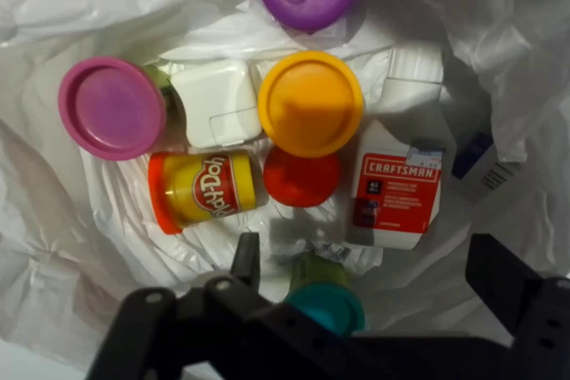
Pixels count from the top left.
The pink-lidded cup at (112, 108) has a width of 5.1 cm.
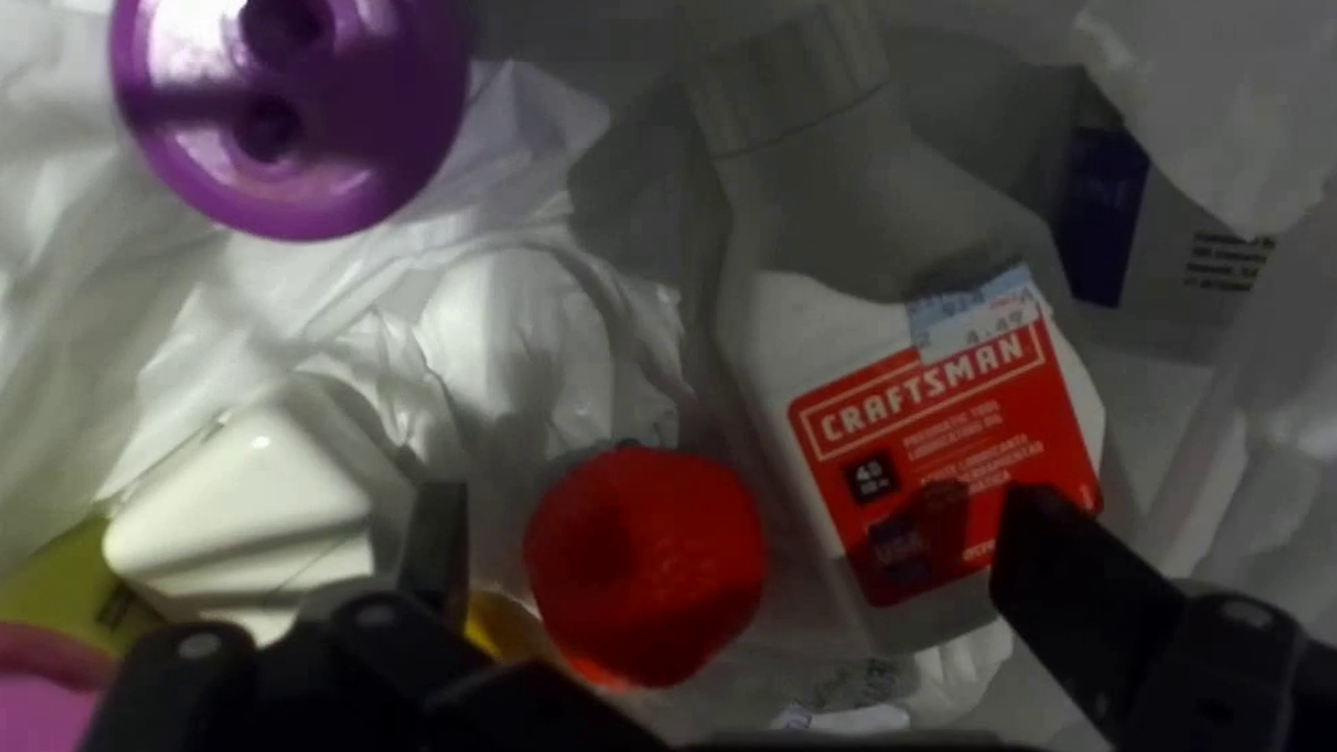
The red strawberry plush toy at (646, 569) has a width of 4.2 cm.
